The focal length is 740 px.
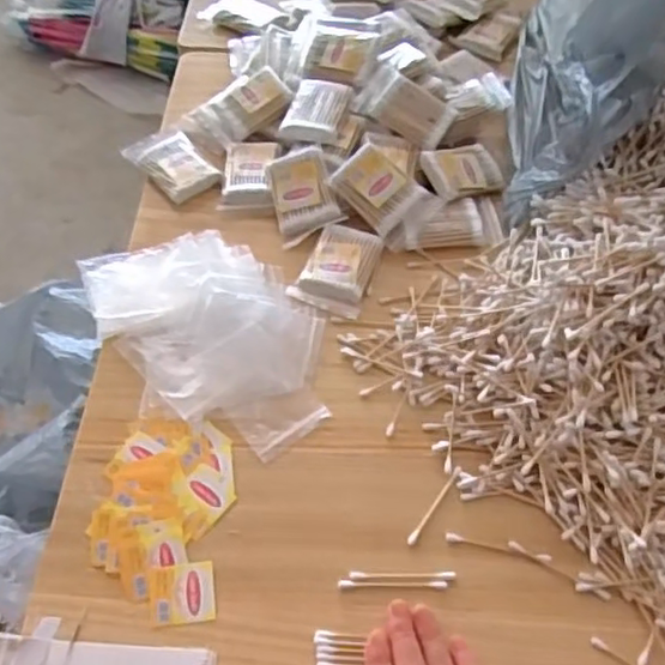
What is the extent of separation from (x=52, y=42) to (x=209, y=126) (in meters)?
1.084

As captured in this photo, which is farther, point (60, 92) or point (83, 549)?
point (60, 92)

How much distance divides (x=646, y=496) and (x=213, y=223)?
16.39 inches

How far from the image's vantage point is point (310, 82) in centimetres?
71.7

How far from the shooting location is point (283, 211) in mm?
653

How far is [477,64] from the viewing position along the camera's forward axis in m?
0.787

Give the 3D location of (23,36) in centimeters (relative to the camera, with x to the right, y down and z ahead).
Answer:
(-68.1, -65.2, 162.1)

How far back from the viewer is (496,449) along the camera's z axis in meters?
0.523

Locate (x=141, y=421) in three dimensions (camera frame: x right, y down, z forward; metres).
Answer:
(-0.141, 0.066, 0.545)

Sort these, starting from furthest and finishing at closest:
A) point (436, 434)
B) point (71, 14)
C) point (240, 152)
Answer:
point (71, 14), point (240, 152), point (436, 434)

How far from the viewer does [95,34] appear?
5.069ft

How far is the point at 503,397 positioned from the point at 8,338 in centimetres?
77.1

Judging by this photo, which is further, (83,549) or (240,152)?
(240,152)

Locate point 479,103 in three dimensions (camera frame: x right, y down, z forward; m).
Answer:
(0.139, -0.216, 0.708)

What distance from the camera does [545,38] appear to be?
0.722 meters

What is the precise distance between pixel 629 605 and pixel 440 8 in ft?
2.064

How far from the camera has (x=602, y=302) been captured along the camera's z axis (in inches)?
20.98

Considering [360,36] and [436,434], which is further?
[360,36]

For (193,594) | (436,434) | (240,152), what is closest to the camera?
(193,594)

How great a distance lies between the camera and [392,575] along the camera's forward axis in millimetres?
485

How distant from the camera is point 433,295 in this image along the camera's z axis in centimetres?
61.5

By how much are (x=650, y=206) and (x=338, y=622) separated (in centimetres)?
37.0

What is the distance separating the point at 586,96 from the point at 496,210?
12.1cm
